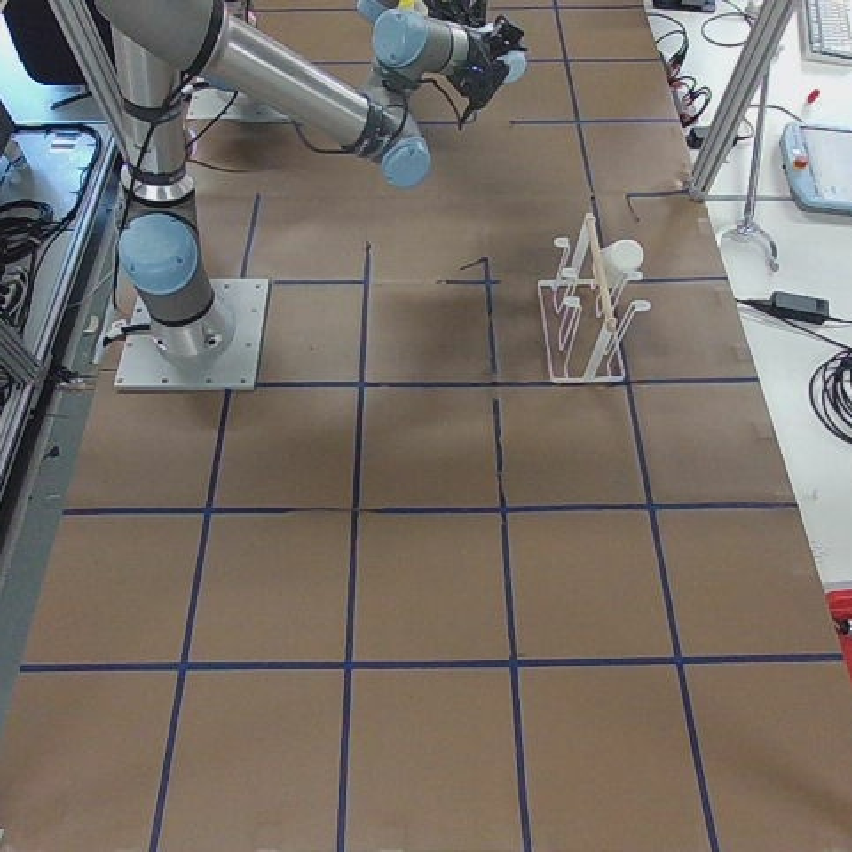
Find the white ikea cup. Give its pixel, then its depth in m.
(622, 260), 1.126 m
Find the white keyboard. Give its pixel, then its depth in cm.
(826, 36), 176.1 cm
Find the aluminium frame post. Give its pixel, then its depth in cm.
(765, 34), 110.0 cm
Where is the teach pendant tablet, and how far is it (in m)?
(840, 171), 1.518 m
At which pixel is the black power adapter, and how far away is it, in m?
(813, 309), 1.327 m
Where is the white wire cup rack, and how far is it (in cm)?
(577, 352), 119.6 cm
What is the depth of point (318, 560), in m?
1.020
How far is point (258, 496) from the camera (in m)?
1.077
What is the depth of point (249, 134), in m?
1.505
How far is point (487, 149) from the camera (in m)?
1.496
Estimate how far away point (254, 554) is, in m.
1.029
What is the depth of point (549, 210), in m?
1.396
